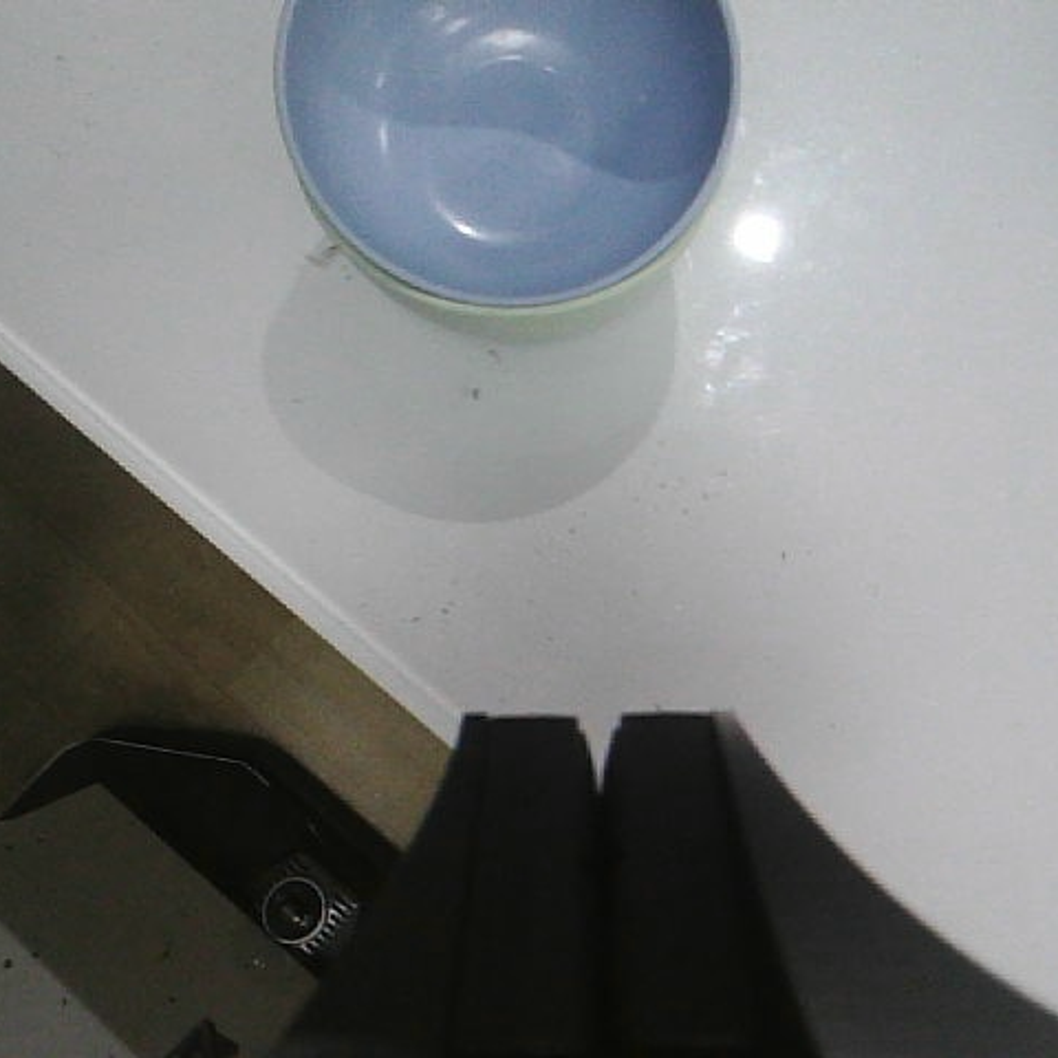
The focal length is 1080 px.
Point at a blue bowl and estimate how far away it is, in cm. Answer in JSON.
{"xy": [510, 153], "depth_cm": 39.7}
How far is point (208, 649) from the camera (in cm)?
107.1
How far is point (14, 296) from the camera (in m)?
0.379
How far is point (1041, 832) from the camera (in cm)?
32.9
